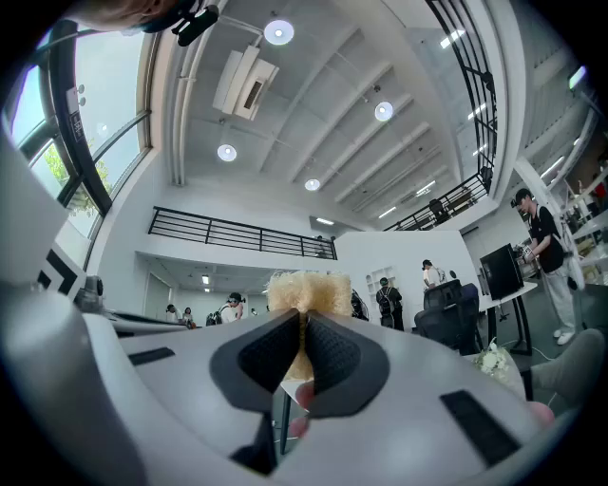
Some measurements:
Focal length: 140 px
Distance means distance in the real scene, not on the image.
From pixel column 430, row 209 to pixel column 359, row 217 it is 3.55 m.
A string stretched from pixel column 418, row 160 to pixel column 349, row 189 would measure 3.15 m.
Measured from the camera, the farther of pixel column 359, row 217 and pixel column 430, row 209 is pixel column 359, row 217.
